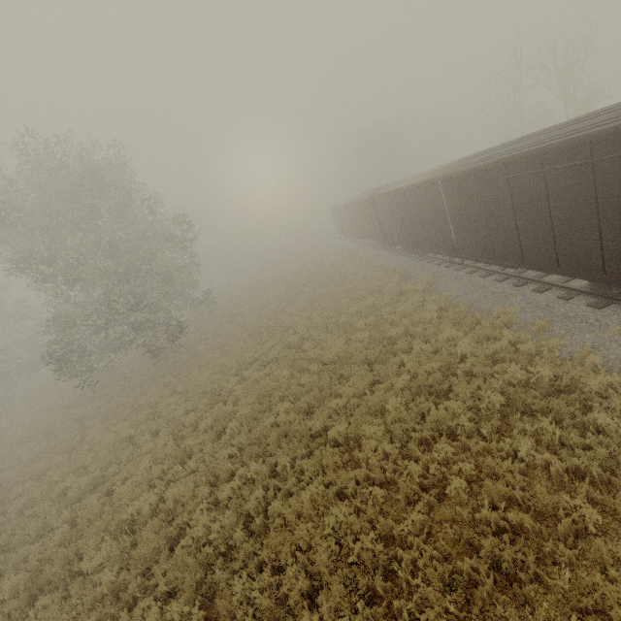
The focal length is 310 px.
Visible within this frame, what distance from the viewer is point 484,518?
18.4ft

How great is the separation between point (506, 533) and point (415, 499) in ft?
5.26

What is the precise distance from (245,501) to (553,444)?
23.9ft

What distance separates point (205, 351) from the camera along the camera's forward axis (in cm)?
2134

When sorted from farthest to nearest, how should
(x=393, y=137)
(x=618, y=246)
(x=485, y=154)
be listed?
(x=393, y=137), (x=485, y=154), (x=618, y=246)

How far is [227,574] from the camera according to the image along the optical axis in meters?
6.52

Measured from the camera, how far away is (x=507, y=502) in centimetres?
589

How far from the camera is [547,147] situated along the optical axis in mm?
7801

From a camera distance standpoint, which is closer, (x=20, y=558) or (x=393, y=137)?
(x=20, y=558)

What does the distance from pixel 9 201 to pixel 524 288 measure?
95.3 feet

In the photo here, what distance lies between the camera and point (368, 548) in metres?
6.12

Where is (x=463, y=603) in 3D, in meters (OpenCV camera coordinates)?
(2.26, 4.33, 4.60)

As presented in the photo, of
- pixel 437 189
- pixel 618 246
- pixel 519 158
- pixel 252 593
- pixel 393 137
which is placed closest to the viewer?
pixel 252 593

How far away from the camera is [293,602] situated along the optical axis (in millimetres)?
5344

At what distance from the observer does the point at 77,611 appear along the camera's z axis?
22.3ft

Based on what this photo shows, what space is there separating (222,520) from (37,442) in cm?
1766

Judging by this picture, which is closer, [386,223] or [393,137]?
[386,223]

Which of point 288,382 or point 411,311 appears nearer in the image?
point 288,382

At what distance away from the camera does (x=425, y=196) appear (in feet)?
48.6

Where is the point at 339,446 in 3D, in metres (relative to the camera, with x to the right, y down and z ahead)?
(0.82, 3.92, 8.92)

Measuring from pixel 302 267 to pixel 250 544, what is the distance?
32184mm
